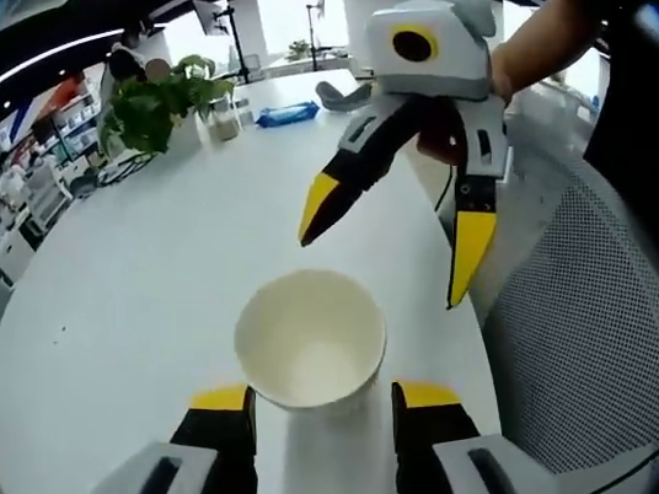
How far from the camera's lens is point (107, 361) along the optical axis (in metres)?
0.215

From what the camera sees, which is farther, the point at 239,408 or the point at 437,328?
the point at 437,328

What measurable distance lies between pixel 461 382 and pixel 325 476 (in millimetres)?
140

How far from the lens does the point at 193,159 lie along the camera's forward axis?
1.997 feet

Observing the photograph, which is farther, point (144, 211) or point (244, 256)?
point (144, 211)

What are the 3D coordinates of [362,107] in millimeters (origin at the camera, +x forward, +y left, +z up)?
(689, -98, 413)

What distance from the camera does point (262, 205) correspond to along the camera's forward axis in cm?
39.6

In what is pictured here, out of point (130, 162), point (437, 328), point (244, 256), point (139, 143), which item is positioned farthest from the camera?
point (130, 162)

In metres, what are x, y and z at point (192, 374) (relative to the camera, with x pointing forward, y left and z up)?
(0.211, 0.136, -0.125)

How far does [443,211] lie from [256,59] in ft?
16.475

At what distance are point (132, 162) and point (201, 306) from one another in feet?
2.777

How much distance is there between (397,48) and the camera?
0.394 feet

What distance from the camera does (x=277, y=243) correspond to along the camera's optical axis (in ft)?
1.085

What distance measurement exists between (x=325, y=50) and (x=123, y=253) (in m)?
3.208

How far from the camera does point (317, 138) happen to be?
0.572 meters

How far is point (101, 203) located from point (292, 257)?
711 mm

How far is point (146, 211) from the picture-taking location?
448mm

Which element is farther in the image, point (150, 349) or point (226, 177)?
point (226, 177)

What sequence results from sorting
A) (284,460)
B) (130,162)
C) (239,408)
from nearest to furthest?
1. (239,408)
2. (284,460)
3. (130,162)

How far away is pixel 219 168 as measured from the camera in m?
0.523

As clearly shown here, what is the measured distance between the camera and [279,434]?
170 mm

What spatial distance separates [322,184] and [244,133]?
0.634 metres

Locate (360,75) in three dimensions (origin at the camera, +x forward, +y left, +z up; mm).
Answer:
(4269, -632, 3358)
